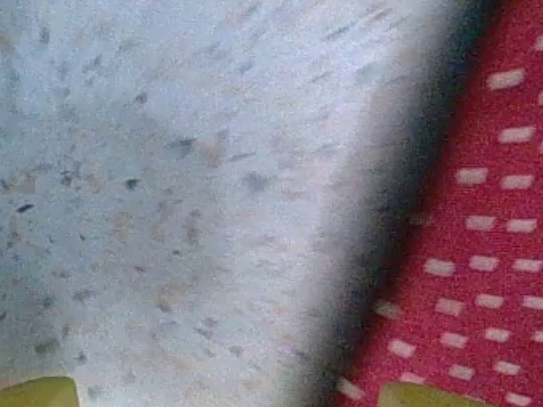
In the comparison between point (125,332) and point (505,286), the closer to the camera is point (125,332).
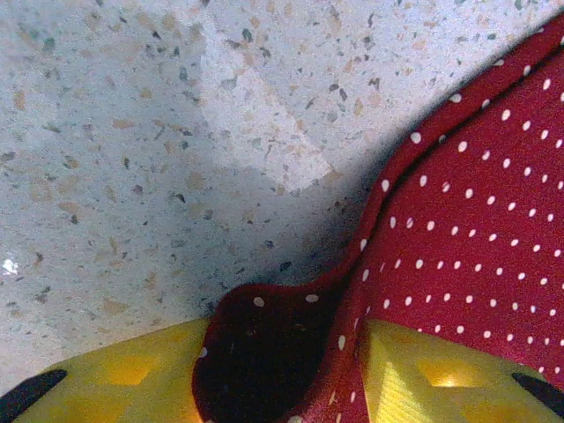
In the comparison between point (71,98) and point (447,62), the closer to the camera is point (71,98).
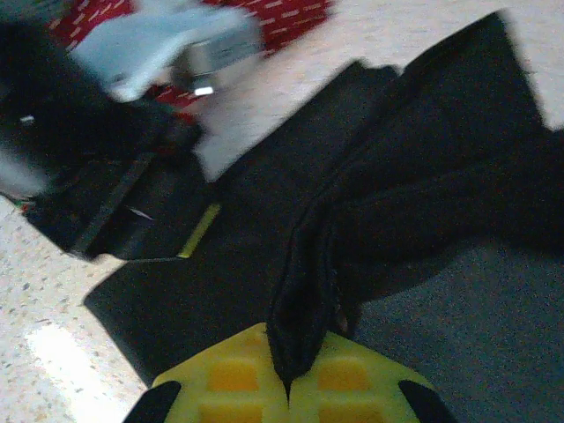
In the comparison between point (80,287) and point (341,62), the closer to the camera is point (80,287).
